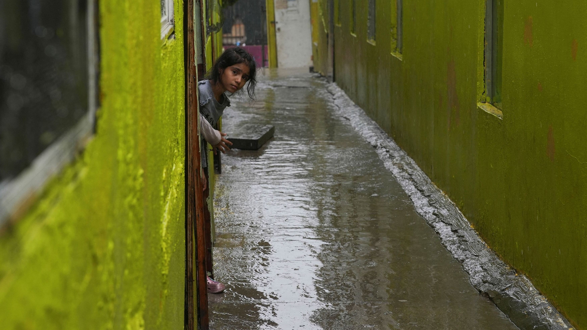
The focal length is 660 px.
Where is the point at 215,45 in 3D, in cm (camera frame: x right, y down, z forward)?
(-101, -156, 859)

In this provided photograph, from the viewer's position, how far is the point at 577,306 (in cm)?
334

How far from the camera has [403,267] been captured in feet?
15.3

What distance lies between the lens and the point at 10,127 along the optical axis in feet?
1.94

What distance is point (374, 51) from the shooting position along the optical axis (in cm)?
1040

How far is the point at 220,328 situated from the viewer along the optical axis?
3.73m

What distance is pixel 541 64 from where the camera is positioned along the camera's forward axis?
3.72 metres

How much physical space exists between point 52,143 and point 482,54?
463 centimetres

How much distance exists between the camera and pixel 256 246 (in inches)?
202

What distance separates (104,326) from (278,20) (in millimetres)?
22369

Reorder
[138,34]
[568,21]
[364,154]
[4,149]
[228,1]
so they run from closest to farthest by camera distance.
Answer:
[4,149] < [138,34] < [568,21] < [364,154] < [228,1]

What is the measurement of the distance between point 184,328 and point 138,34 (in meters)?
1.65

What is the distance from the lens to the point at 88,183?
87 cm

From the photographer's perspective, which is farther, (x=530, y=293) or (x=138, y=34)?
(x=530, y=293)

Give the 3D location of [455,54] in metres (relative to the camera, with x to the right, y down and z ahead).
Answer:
(1.39, -0.95, 5.66)

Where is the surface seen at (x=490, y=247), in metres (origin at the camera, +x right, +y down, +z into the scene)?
(1.43, 0.60, 4.80)

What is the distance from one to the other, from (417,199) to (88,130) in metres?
5.56

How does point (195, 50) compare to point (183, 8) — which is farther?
point (195, 50)

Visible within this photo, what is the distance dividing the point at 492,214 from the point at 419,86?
2780 millimetres

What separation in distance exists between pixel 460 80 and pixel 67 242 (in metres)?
5.09

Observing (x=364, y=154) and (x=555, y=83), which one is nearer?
(x=555, y=83)

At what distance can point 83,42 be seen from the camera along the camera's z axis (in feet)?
2.69

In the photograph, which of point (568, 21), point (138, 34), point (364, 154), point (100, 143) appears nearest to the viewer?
point (100, 143)
